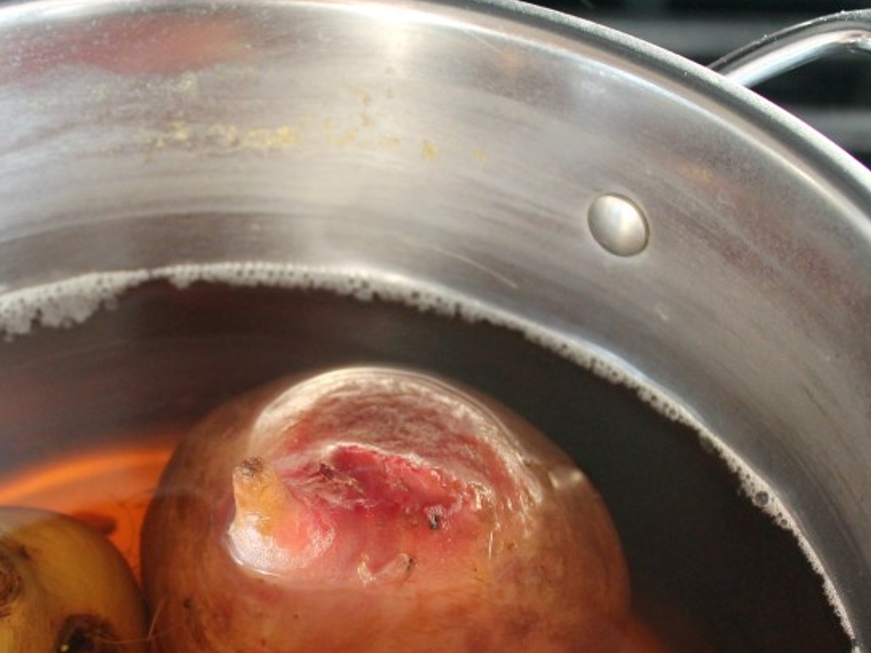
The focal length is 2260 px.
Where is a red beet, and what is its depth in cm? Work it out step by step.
Pixel: (379, 581)
Opposite edges: (141, 547), (624, 613)
Span in pixels = √((624 − 141)² + (613 − 547)²) = 487 px
Actual span ≈ 8.0 cm
Depth = focal length × actual span ÷ span in pixels = 2260 × 8.0 ÷ 487 = 37.1 cm
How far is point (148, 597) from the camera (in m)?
0.399
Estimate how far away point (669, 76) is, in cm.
38.8
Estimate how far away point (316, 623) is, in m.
0.364
